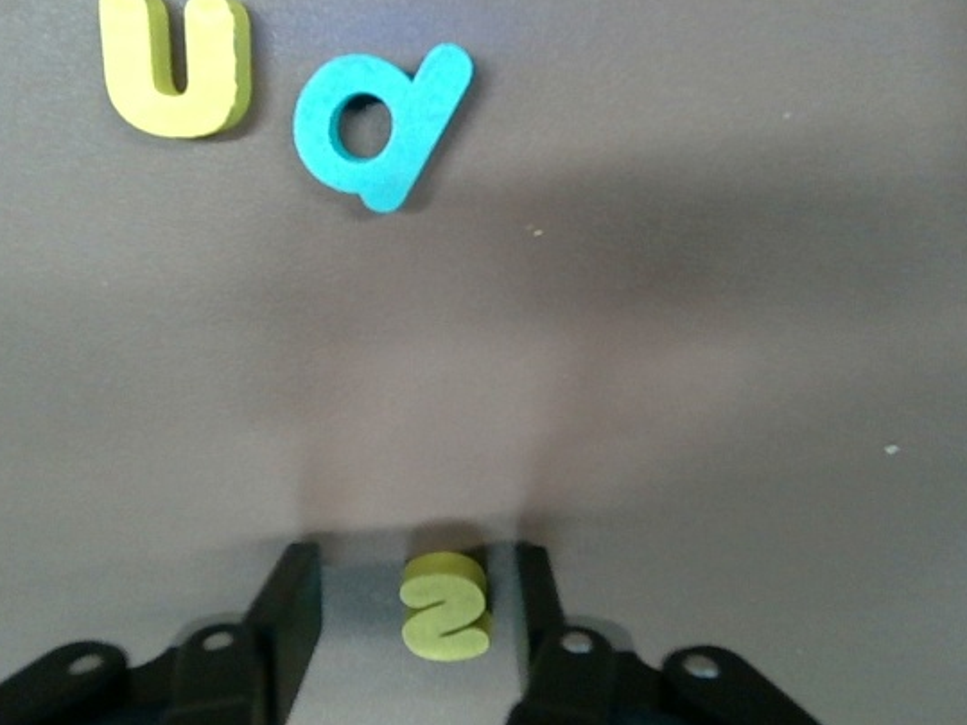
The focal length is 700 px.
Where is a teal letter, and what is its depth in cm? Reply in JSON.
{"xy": [420, 104], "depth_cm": 11.9}
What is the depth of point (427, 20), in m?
0.123
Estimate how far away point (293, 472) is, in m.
0.153
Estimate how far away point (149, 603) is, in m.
0.166
